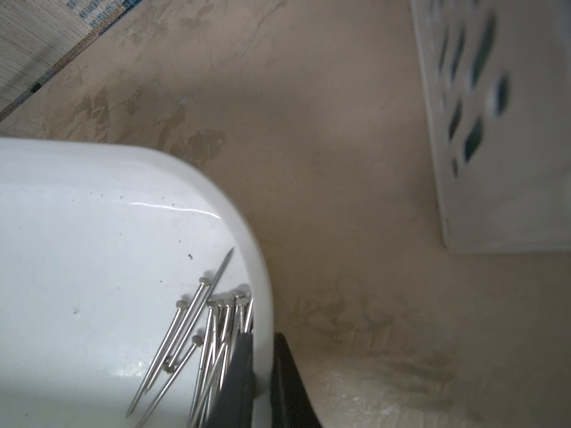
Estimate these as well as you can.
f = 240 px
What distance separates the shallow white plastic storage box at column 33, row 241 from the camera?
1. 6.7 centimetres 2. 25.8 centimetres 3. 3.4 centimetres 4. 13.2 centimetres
4
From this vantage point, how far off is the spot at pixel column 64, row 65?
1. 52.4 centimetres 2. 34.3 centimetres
2
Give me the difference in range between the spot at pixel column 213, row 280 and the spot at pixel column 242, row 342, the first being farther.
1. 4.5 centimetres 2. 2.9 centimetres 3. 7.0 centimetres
1
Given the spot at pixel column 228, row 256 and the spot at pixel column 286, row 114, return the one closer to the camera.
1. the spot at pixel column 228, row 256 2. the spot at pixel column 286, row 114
1
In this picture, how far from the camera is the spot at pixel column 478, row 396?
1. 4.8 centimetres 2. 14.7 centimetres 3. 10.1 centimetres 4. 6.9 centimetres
3
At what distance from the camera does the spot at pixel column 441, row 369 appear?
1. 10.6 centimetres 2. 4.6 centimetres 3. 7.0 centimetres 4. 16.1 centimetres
1
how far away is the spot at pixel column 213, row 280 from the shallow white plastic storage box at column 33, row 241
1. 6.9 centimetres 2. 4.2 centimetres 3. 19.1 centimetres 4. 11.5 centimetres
4
